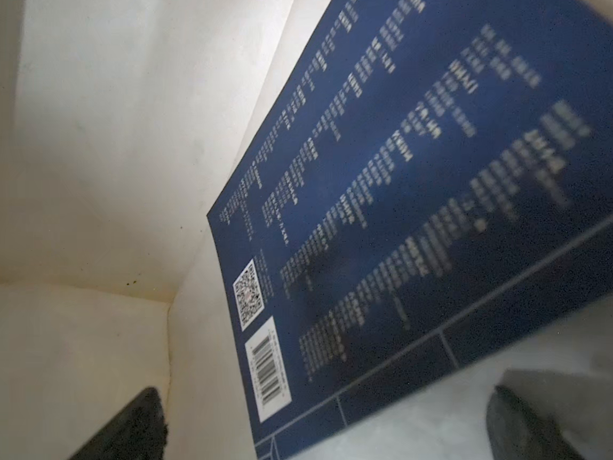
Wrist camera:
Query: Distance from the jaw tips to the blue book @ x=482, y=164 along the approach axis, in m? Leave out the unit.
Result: 0.033
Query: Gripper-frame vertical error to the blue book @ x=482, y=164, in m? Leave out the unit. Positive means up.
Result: 0.051
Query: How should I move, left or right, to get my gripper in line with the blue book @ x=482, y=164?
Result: right
